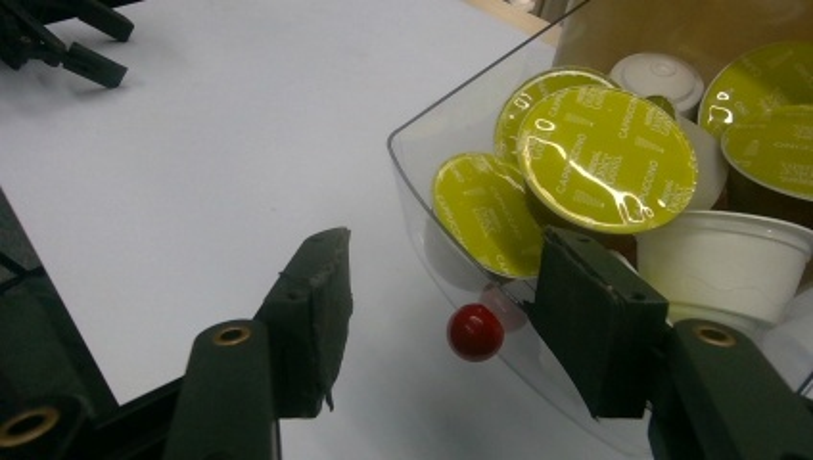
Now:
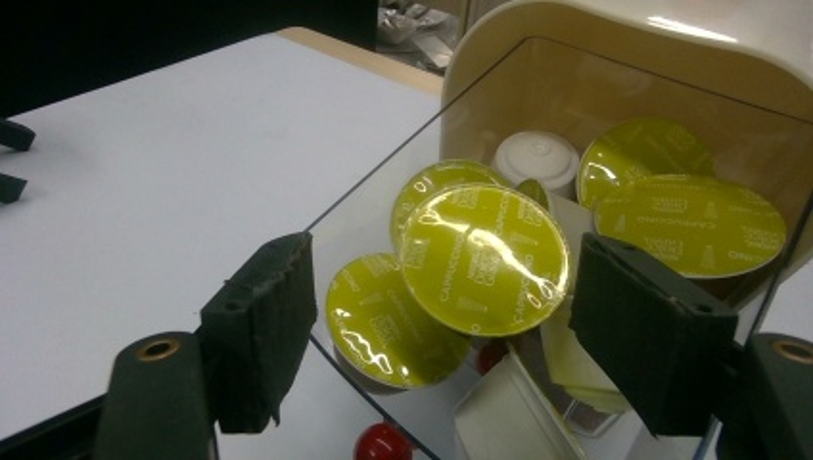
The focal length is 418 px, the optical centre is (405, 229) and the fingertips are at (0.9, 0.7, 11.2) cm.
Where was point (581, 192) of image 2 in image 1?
[705, 118]
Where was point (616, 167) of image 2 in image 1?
[751, 95]
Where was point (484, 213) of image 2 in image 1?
[609, 115]
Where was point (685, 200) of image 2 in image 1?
out of view
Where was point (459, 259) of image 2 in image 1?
[579, 155]
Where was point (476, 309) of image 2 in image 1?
[593, 204]
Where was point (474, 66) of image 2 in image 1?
out of view
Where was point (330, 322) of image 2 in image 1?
[436, 205]
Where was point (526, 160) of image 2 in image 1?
[646, 80]
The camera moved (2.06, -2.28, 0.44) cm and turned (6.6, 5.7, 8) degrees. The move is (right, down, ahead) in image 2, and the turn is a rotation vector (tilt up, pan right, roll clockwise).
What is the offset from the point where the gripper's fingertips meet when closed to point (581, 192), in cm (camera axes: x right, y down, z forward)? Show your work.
Same point in image 1: (705, 118)
Lens distortion: small
With the camera's turn undone = (705, 118) rotated by (-6.6, -5.7, -8) degrees = (626, 139)
Disparity in y = 139 - 192 = -53 px
Pixels from centre = 139 - 229 = -90 px
Depth = (focal length * move down - pixels from centre * move ahead) / disparity = (418 * (-2.28) - (-90) * 0.44) / (-53) = (-953.04 - (-39.6)) / (-53) = -913.44 / (-53) = 17.2 cm
Right of the camera = (x - centre x) * depth / focal length = (581 - 405) * 17.2 / 418 = 7.2 cm
Down from the camera = (y - centre y) * depth / focal length = (192 - 229) * 17.2 / 418 = -1.5 cm
From the fingertips = (right, down, depth) - fingertips = (7.2, -1.5, 17.2) - (0.9, 0.7, 11.2) = (6.3, -2.2, 6.0) cm
Between the fingers? no
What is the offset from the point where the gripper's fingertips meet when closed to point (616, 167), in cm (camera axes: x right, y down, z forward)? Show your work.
Same point in image 1: (751, 95)
Lens distortion: small
With the camera's turn undone = (751, 95) rotated by (-6.6, -5.7, -8) degrees = (660, 115)
Disparity in y = 115 - 167 = -52 px
Pixels from centre = 115 - 229 = -114 px
Depth = (focal length * move down - pixels from centre * move ahead) / disparity = (418 * (-2.28) - (-114) * 0.44) / (-52) = (-953.04 - (-50.16)) / (-52) = -902.88 / (-52) = 17.4 cm
Right of the camera = (x - centre x) * depth / focal length = (616 - 405) * 17.4 / 418 = 8.8 cm
Down from the camera = (y - centre y) * depth / focal length = (167 - 229) * 17.4 / 418 = -2.6 cm
From the fingertips = (right, down, depth) - fingertips = (8.8, -2.6, 17.4) - (0.9, 0.7, 11.2) = (7.9, -3.3, 6.2) cm
Between the fingers? no
